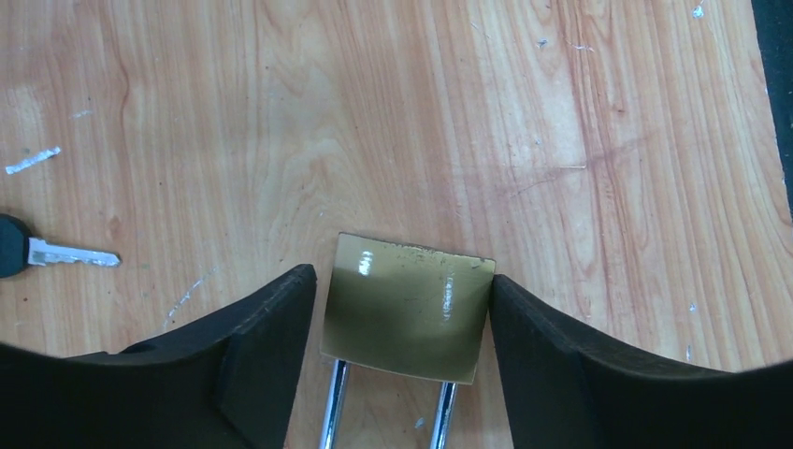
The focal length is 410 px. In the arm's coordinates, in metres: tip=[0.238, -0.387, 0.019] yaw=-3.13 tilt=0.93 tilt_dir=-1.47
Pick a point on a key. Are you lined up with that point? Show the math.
Key: at (25, 252)
Where the gripper would land if lowered vertically: (401, 278)
Error right in the picture ~ -0.153 m
Error up in the picture ~ 0.007 m
Picture right, in the arm's axes = (cos(yaw), sin(yaw)) = (cos(-3.13), sin(-3.13)) = (-1.000, -0.012)
Picture up, in the arm's axes = (-sin(yaw), cos(yaw)) = (0.012, -1.000)
Move = error right * picture right + error up * picture up = -0.153 * (-1.000, -0.012) + 0.007 * (0.012, -1.000) = (0.153, -0.005) m
New position = tip + move = (0.238, -0.387) + (0.153, -0.005) = (0.391, -0.392) m
Distance to move = sqrt(0.153**2 + (-0.005)**2) = 0.153 m
Lined up (within 0.02 m)? 0.153 >= 0.02, so no
